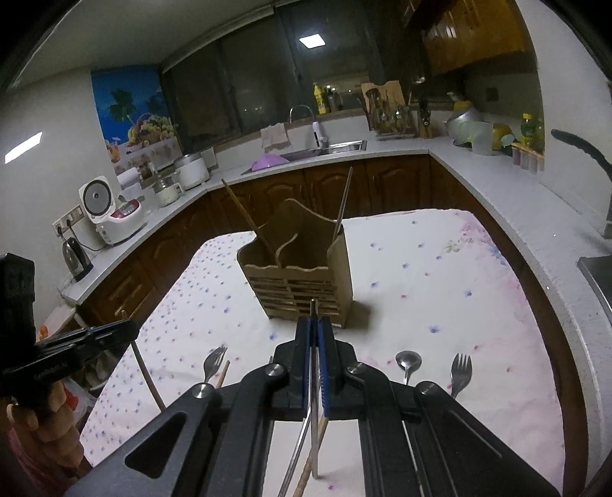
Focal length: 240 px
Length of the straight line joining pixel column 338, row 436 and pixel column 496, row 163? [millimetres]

1046 millimetres

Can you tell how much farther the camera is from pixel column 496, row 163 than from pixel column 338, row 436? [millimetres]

455 millimetres

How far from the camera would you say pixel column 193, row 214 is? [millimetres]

1377 millimetres

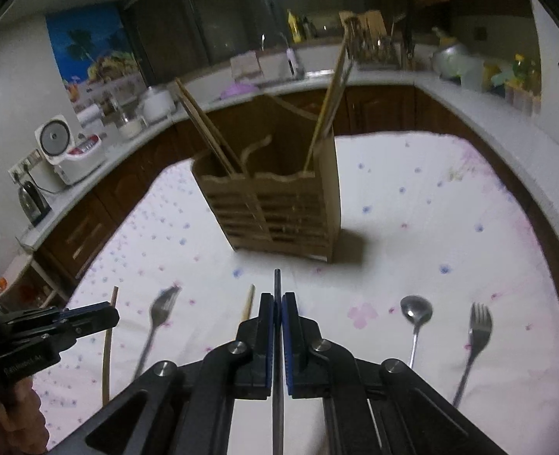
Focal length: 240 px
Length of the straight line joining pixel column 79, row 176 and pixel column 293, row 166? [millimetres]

1262 millimetres

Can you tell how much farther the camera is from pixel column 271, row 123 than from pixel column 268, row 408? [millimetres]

83 millimetres

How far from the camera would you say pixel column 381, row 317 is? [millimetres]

207 millimetres

